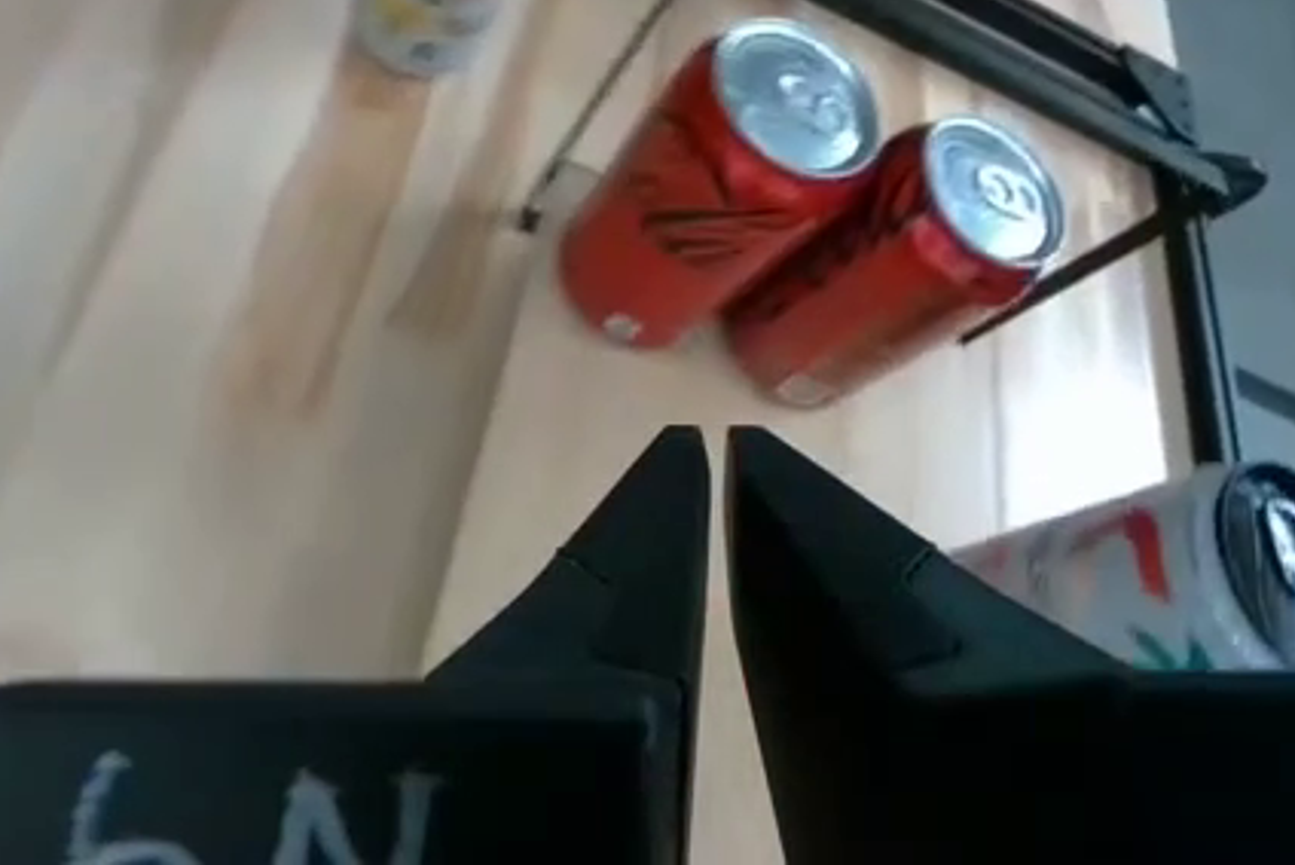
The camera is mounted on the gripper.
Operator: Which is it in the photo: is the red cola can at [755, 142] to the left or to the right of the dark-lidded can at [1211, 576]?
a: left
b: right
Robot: a
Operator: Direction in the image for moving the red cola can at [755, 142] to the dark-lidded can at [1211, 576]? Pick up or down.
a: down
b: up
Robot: a
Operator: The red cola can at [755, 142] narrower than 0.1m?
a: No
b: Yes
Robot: b
